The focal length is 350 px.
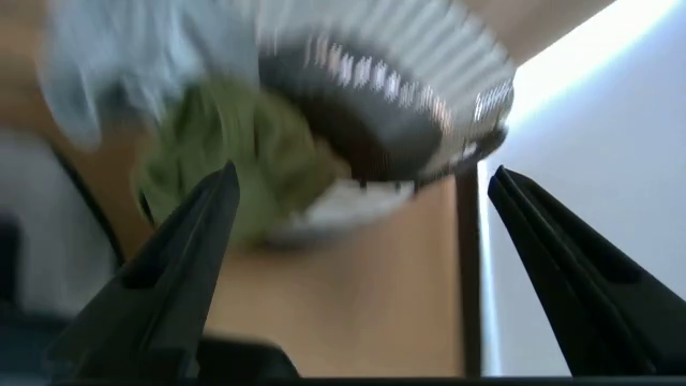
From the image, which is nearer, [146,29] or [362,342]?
[146,29]

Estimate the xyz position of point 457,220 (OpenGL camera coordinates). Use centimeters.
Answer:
(34.5, -8.1, -103.8)

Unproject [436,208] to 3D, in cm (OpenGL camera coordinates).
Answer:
(28.2, -4.6, -103.0)

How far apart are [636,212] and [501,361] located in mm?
425

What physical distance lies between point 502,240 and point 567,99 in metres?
0.37

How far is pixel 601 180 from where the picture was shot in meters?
0.71

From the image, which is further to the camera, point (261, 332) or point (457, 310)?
point (457, 310)

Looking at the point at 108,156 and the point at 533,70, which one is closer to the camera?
the point at 108,156

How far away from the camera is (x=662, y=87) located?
2.094ft

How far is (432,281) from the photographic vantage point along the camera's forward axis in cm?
92.0

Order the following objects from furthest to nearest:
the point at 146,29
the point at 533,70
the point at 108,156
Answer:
the point at 533,70 → the point at 108,156 → the point at 146,29

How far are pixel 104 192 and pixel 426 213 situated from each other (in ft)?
2.56

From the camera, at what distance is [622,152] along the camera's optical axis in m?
0.68

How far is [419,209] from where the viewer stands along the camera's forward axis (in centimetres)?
100.7

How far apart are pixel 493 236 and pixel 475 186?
168 millimetres

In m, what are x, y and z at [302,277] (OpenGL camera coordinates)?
(-0.085, -0.189, -0.786)

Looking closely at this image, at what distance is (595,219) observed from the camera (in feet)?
2.32

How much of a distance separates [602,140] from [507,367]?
531 mm

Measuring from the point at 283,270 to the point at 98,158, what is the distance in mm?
434

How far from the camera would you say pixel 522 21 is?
0.82 m

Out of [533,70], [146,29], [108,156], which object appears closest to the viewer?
[146,29]

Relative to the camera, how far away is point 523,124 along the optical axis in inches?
35.67

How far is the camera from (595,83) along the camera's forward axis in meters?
0.75
